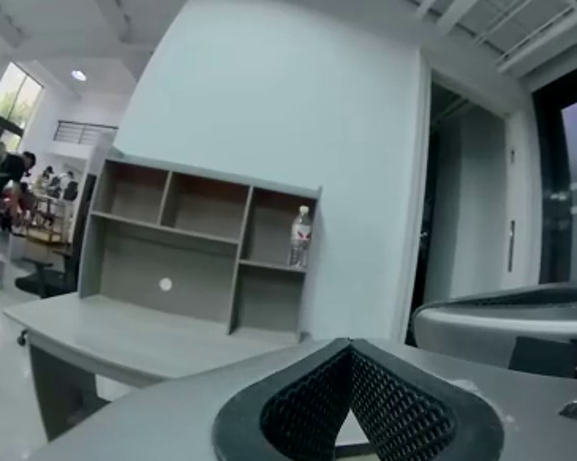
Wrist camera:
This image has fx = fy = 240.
Q1. The desk at pixel (x=133, y=337) — depth? Round it.
A1. Approximately 66 cm

Q2. How far into the scene is point (x=481, y=280), counting from the camera? Round it.
A2. Approximately 157 cm

Q3. Tell me the distance from the viewpoint to point (x=394, y=171). Round it.
A3. Approximately 104 cm

Q4. What depth does the camera see point (x=144, y=185) at? Round it.
A4. Approximately 96 cm

Q5. How far away from the viewer does point (x=378, y=33) sit? Round it.
A5. Approximately 108 cm

Q6. distance point (x=481, y=280) and the desk at pixel (x=133, y=337)
Round it.
A6. Approximately 224 cm

Q7. Can you tell how far point (x=358, y=288) is from the camera? Round it.
A7. Approximately 101 cm

